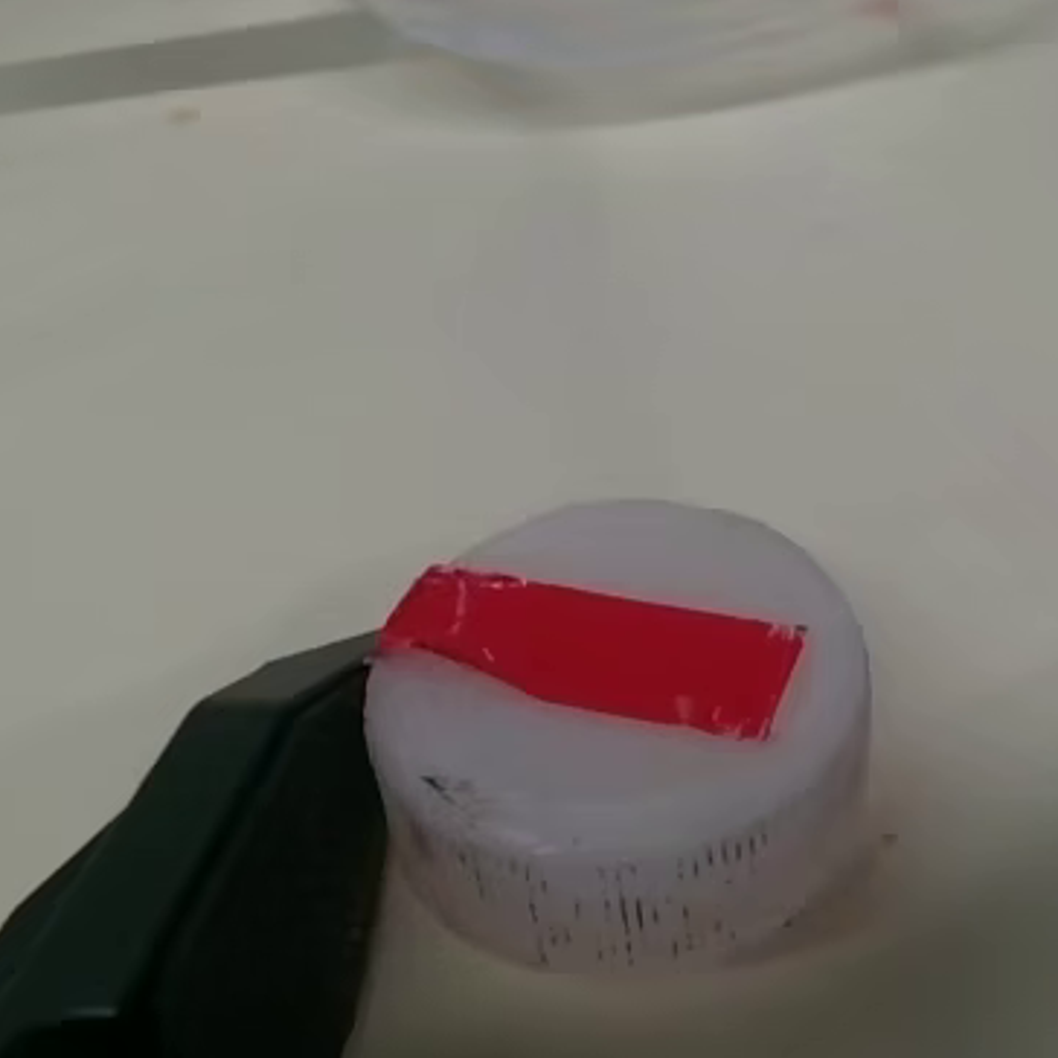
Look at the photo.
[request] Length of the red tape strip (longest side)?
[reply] 2.9 cm.
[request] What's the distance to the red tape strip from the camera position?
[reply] 8.2 cm.
